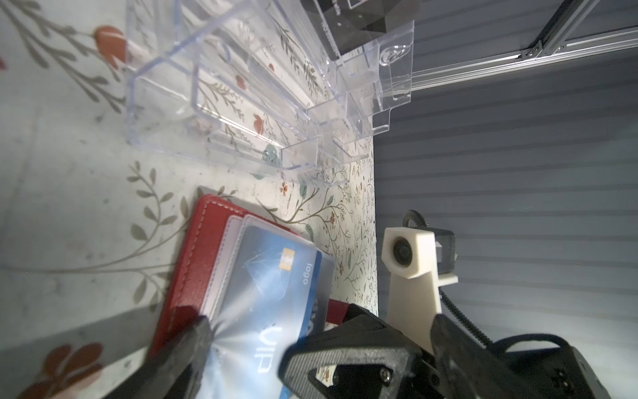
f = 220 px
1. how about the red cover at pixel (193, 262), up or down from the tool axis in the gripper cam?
Up
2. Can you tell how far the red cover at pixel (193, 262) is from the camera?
9.0 cm
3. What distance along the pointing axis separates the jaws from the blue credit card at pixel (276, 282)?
2.7 cm
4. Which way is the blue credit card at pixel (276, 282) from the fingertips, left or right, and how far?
Left by 2.3 cm
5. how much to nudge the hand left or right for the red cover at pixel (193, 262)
Left by 5.0 cm
